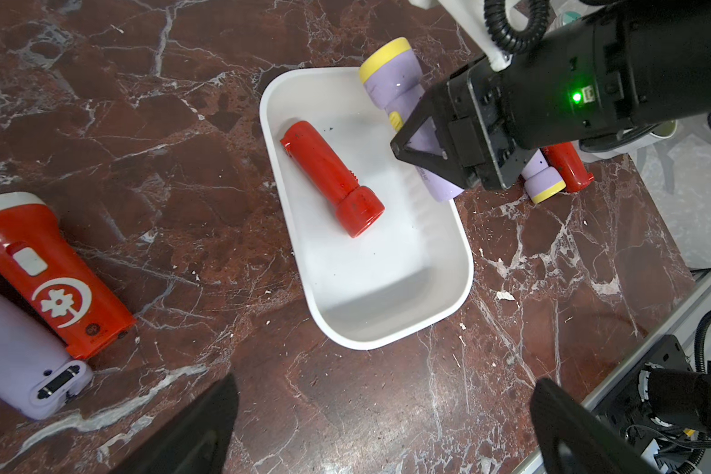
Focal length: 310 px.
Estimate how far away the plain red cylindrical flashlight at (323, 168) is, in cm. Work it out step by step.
Real size ≈ 12.1 cm
Endpoints: (289, 127), (370, 224)
Apparent size = √((370 - 289)² + (224 - 127)²) = 126 px
Depth = focal length × real size / apparent size = 310 × 12.1 / 126 = 29.8 cm
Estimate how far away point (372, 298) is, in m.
0.320
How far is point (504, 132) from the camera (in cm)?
17.6
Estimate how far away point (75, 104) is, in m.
0.271
